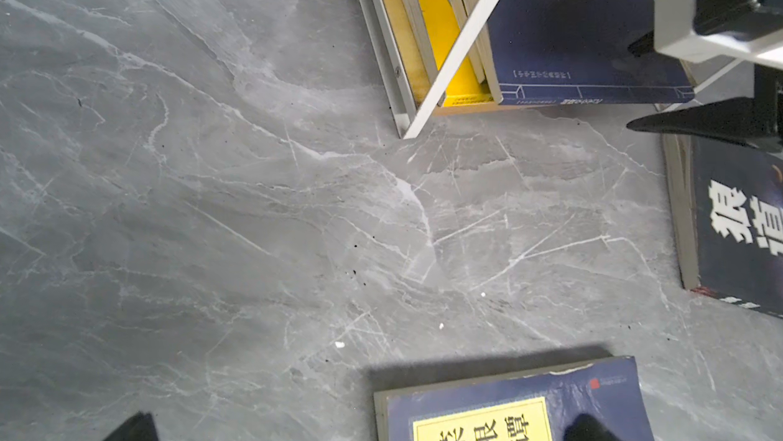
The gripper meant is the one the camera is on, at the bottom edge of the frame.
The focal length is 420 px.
**How far ahead of the fingertips, in the direction they point, is the navy book at pixel (568, 18)? I need it in millimeters. Leave out the unit.**
258

**teleop check: sideways distance from claw to the navy book at pixel (568, 18)? I need it in millimeters.**
right 143

**in my own camera frame should I move up or down so I'm pointing straight at the navy book at pixel (568, 18)**
up

